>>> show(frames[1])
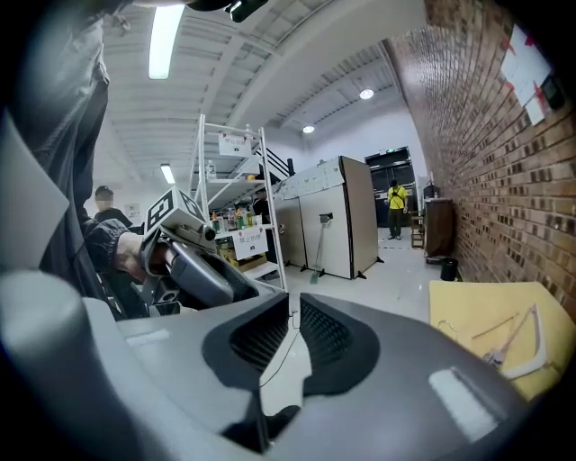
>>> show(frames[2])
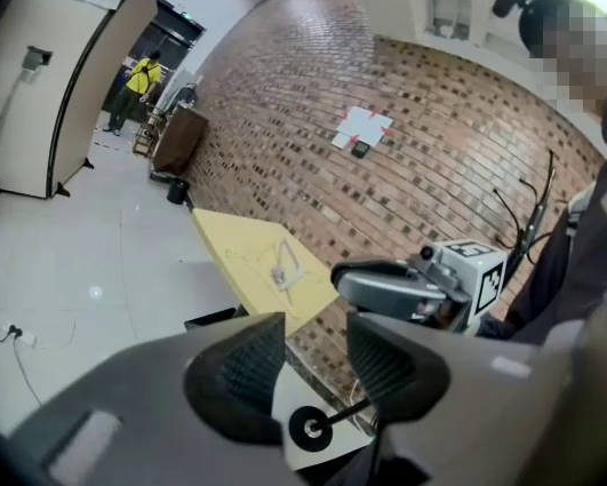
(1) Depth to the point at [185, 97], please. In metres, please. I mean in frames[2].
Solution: The point at [185, 97] sits about 2.09 metres away.
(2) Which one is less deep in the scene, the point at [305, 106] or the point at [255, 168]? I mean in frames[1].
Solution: That would be the point at [255, 168].
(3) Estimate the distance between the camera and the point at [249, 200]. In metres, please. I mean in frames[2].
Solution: 1.34 metres from the camera.
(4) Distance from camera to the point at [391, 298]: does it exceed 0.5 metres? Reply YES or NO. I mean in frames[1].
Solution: YES
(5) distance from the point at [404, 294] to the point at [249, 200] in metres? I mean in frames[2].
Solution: Around 1.37 metres, point to point.
